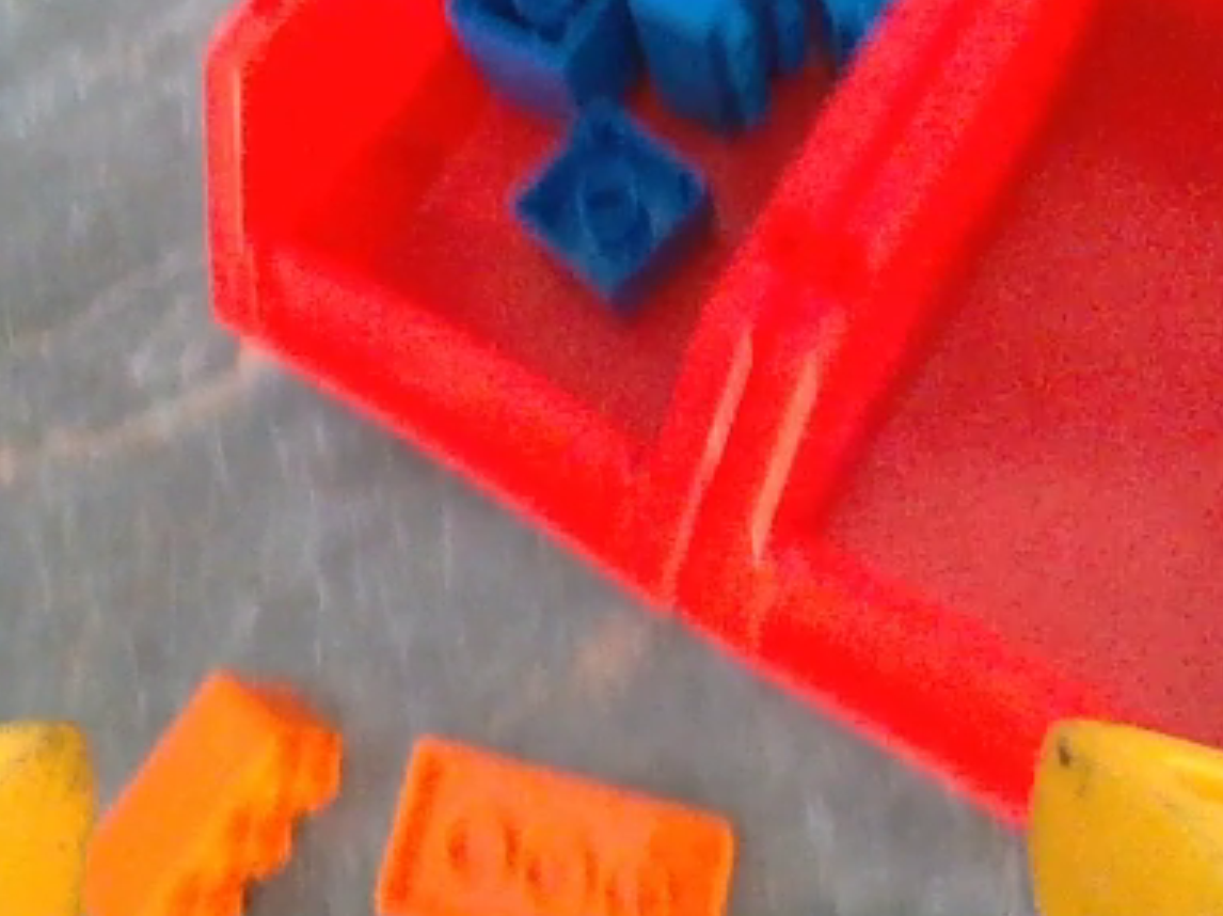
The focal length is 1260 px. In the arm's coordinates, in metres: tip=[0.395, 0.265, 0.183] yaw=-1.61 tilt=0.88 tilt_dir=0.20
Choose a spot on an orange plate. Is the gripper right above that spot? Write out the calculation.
Orange plate: pixel (555, 869)
Spot straight below the gripper: (796, 812)
Gap right in the picture ≈ -0.045 m
Gap up in the picture ≈ -0.010 m
Picture right, in the arm's axes = (cos(yaw), sin(yaw)) = (cos(-1.61), sin(-1.61)) = (-0.039, -0.999)
Picture up, in the arm's axes = (-sin(yaw), cos(yaw)) = (0.999, -0.039)
Move = gap right × picture right + gap up × picture up = -0.045 × (-0.039, -0.999) + (-0.010) × (0.999, -0.039) = (-0.008, 0.045) m
Goal = tip + move = (0.395, 0.265) + (-0.008, 0.045) = (0.387, 0.310) m
Distance to move = √((-0.008)² + 0.045²) = 0.046 m
Lined up (within 0.02 m)? 0.046 ≥ 0.02, so no
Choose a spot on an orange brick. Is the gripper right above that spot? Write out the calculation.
Orange brick: pixel (206, 811)
Spot straight below the gripper: (796, 812)
Gap right in the picture ≈ -0.106 m
Gap up in the picture ≈ 0.000 m
Picture right, in the arm's axes = (cos(yaw), sin(yaw)) = (cos(-1.61), sin(-1.61)) = (-0.039, -0.999)
Picture up, in the arm's axes = (-sin(yaw), cos(yaw)) = (0.999, -0.039)
Move = gap right × picture right + gap up × picture up = -0.106 × (-0.039, -0.999) + 0.000 × (0.999, -0.039) = (0.004, 0.106) m
Goal = tip + move = (0.395, 0.265) + (0.004, 0.106) = (0.399, 0.371) m
Distance to move = √(0.004² + 0.106²) = 0.106 m
Lined up (within 0.02 m)? 0.106 ≥ 0.02, so no
